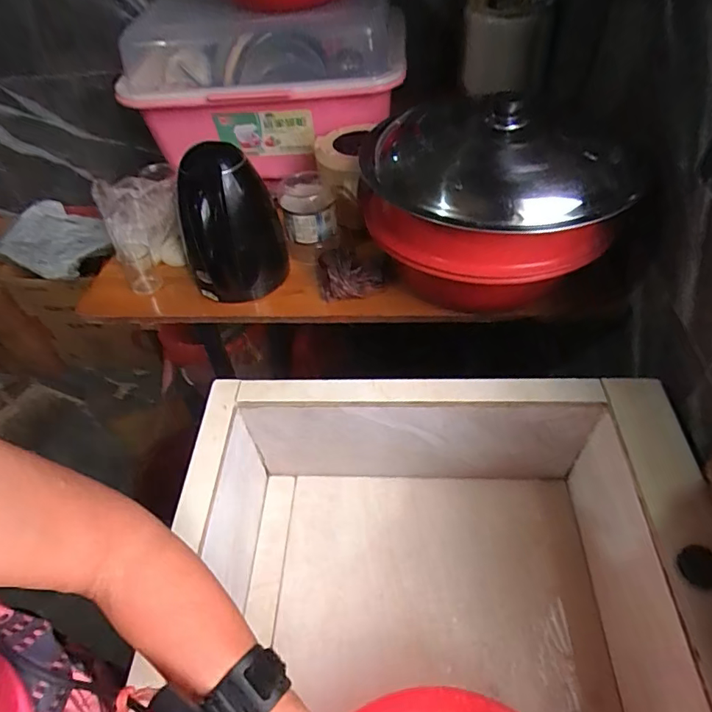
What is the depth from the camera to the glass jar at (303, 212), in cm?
76.7
